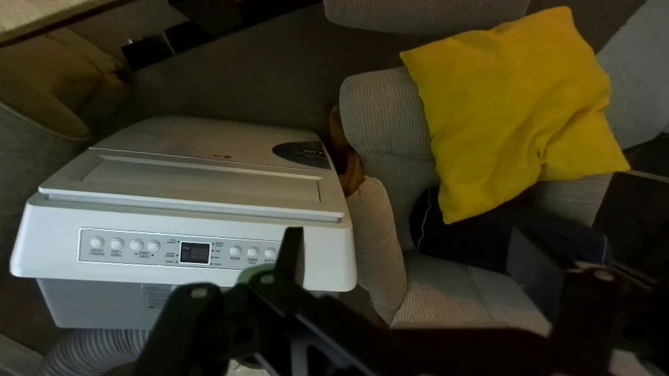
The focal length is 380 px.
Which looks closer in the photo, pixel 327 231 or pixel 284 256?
pixel 284 256

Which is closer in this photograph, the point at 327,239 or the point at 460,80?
the point at 327,239

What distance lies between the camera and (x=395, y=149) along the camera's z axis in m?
0.939

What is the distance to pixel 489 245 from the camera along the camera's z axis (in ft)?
2.853

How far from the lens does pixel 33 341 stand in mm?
1421

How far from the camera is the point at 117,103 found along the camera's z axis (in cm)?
117.4

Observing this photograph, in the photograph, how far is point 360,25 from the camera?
0.981m

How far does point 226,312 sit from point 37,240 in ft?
1.851

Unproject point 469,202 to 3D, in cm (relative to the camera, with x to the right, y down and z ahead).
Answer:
(29.1, 2.7, 84.0)

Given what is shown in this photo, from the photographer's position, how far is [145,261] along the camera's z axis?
55.0 cm

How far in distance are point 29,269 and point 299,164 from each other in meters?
0.443

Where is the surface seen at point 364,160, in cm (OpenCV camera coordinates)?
(6.8, -7.4, 94.4)

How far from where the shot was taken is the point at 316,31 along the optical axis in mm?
1224

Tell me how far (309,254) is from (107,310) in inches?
12.89

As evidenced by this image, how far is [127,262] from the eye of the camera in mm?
546

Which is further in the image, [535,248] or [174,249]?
[174,249]

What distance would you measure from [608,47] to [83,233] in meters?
1.720

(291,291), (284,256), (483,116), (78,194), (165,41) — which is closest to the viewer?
(291,291)

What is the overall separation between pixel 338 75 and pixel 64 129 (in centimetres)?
82.0

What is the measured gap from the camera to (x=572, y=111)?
79.0 cm

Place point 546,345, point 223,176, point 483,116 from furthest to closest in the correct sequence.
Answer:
point 483,116 > point 223,176 > point 546,345

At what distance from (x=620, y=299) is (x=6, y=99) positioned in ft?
2.603

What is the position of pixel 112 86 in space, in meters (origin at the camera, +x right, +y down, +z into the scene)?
(-0.658, -0.304, 1.123)
